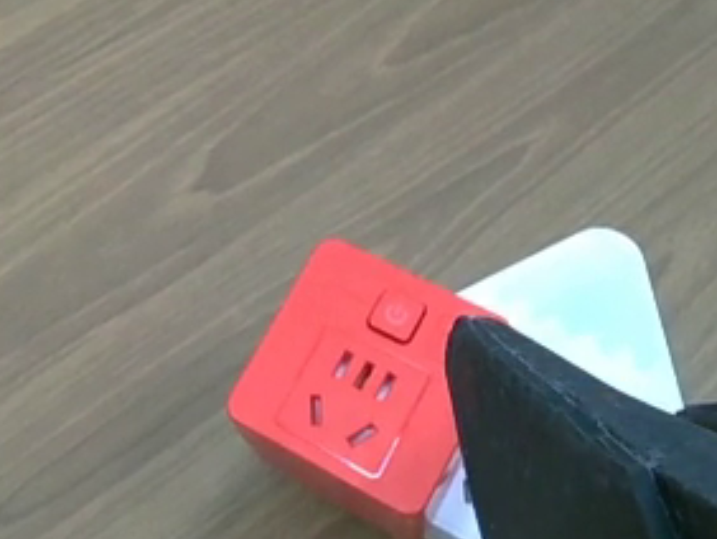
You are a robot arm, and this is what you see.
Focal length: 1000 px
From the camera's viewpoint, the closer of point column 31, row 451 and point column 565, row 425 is point column 565, row 425.
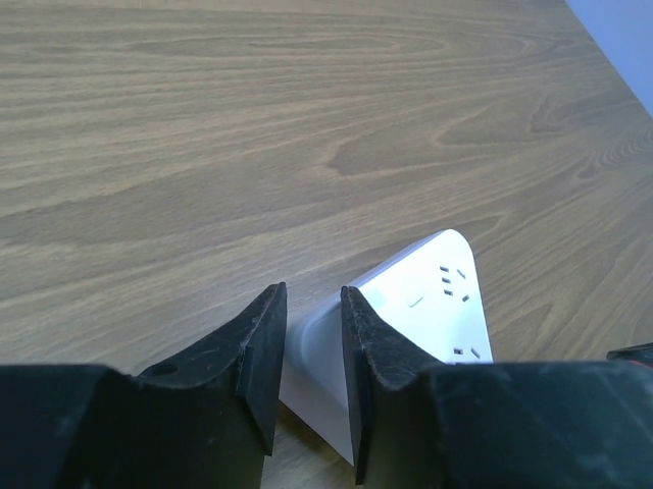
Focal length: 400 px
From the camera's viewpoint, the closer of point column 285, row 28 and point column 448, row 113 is point column 285, row 28.
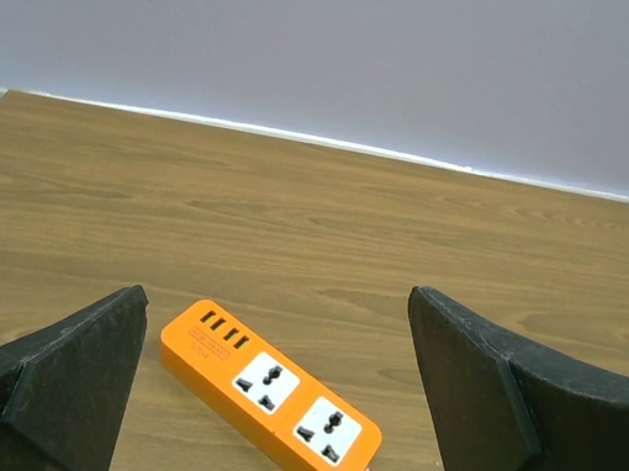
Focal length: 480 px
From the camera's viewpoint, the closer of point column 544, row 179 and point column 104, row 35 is point column 104, row 35.
